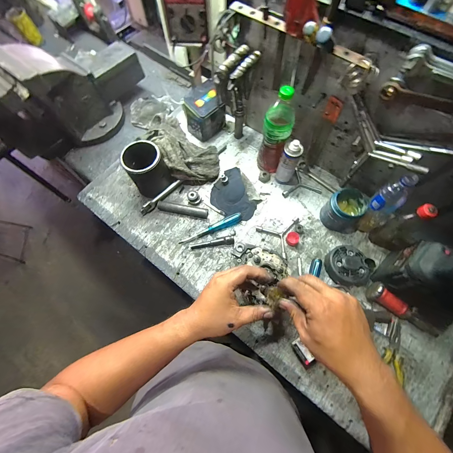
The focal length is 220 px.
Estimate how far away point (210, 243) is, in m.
0.641
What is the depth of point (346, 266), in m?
0.589
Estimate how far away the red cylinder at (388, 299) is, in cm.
57.2
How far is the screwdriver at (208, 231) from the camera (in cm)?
66.0
